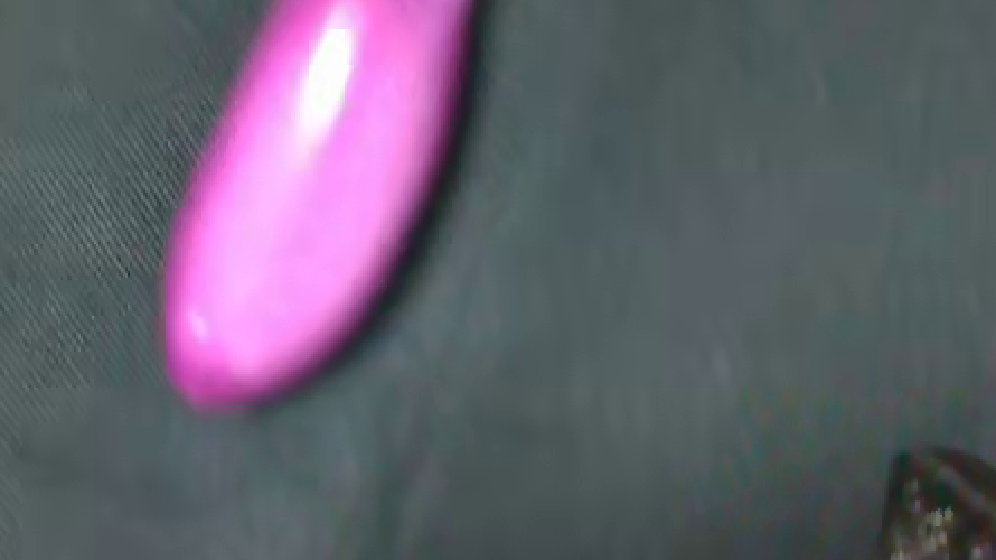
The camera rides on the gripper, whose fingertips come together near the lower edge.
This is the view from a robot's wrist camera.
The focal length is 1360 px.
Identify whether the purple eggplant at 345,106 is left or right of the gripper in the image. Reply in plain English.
The lateral correction needed for the purple eggplant at 345,106 is to the right.

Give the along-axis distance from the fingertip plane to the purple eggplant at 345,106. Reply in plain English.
Measured along the approach axis, the fingertips are short of the purple eggplant at 345,106 by 20.7 centimetres.

